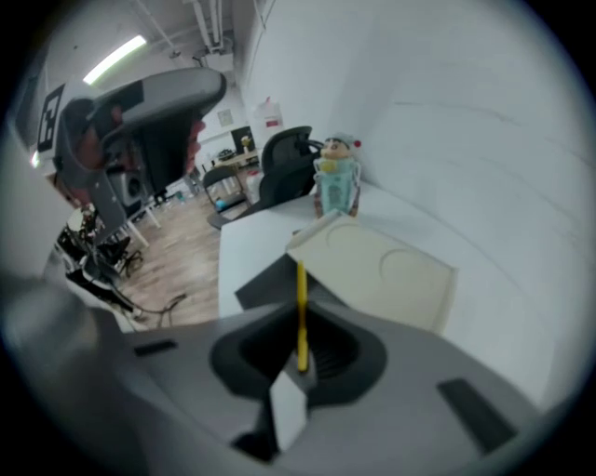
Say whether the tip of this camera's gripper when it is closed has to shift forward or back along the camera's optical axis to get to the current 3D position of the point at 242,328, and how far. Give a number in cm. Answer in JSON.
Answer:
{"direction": "back", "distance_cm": 4.6}

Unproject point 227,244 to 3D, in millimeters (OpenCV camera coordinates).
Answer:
(-223, 33, 393)

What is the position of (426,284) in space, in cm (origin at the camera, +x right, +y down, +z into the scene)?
(17.2, 7.2, 14.8)

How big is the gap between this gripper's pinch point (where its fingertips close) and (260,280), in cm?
13.8

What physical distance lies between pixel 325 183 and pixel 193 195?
5.007 m

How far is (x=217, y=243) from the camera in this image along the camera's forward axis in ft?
5.853

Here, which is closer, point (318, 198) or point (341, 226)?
point (341, 226)

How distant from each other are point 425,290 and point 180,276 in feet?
7.163

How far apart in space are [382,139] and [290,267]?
1.720ft

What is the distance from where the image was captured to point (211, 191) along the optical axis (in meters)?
3.519

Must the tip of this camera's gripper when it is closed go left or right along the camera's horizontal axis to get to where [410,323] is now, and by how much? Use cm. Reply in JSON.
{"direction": "right", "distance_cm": 13.6}

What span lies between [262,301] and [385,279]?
8.17 inches

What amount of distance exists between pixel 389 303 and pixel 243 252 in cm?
34.0

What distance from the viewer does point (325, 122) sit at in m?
0.647

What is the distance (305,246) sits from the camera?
0.236 metres

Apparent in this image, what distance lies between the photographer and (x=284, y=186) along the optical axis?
0.552 meters

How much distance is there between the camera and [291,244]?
9.31 inches

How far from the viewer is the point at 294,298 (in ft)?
0.756

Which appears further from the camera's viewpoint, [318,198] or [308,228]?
[318,198]

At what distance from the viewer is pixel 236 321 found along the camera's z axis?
0.216ft

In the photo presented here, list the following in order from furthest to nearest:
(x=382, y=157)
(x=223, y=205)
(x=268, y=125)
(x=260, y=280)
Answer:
1. (x=223, y=205)
2. (x=268, y=125)
3. (x=382, y=157)
4. (x=260, y=280)

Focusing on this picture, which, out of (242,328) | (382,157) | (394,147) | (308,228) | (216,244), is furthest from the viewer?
(216,244)

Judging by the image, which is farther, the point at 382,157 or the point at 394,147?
the point at 382,157

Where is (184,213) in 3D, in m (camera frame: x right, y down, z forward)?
(-2.872, -0.487, 2.833)

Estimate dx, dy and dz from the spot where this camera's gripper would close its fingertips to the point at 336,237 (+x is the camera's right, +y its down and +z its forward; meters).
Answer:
(0.069, -0.045, 0.135)

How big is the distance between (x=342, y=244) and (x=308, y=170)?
1.707ft

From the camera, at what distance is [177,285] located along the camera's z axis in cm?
130.3
